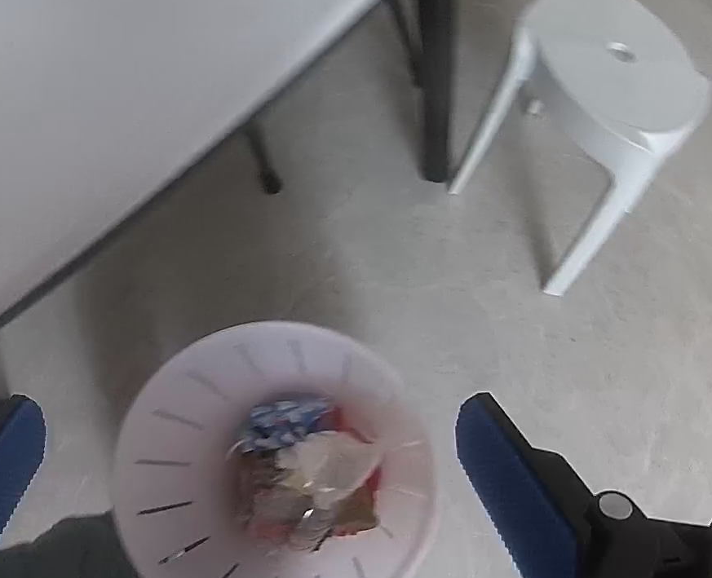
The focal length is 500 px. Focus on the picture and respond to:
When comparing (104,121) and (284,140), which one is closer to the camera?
(104,121)

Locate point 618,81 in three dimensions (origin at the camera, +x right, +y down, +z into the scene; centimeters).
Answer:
(35.0, -25.0, 54.2)

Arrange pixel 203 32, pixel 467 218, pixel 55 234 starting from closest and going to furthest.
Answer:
pixel 55 234 < pixel 203 32 < pixel 467 218

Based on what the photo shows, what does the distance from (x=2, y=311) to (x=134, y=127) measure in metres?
0.088

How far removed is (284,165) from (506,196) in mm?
454

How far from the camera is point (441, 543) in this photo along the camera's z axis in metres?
0.781

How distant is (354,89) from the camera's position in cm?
105.1

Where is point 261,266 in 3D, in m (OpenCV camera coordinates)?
(-0.177, -0.043, 0.934)

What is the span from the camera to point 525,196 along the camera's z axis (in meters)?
0.965

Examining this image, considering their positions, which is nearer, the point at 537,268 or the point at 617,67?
the point at 617,67

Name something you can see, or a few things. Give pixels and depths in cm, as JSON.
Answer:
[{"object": "bin", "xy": [186, 473], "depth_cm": 43.6}, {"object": "white plastic stool", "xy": [610, 81], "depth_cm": 54.2}]

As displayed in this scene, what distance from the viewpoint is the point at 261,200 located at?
973mm

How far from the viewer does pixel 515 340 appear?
2.893ft

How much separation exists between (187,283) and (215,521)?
56.6 cm

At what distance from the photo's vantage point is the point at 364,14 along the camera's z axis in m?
0.190

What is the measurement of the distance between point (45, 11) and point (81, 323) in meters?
0.835

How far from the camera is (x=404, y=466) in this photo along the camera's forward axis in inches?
16.16

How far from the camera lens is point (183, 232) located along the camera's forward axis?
3.138 ft
